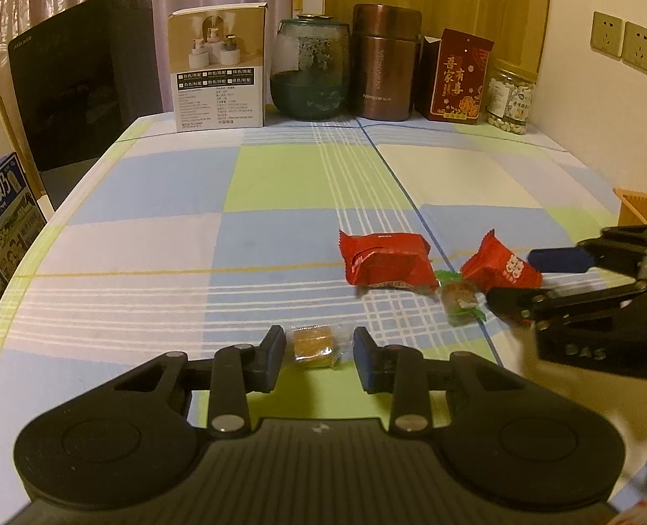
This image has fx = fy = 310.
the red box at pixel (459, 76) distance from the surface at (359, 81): 17.4 cm
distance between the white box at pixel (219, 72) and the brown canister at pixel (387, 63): 24.6 cm
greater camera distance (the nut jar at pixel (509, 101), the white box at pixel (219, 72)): the nut jar
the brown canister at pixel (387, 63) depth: 40.0 cm
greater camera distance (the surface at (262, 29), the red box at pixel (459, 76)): the red box at pixel (459, 76)
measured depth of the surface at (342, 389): 15.5 cm
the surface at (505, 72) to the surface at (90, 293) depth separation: 25.0 cm
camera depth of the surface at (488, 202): 29.9 cm
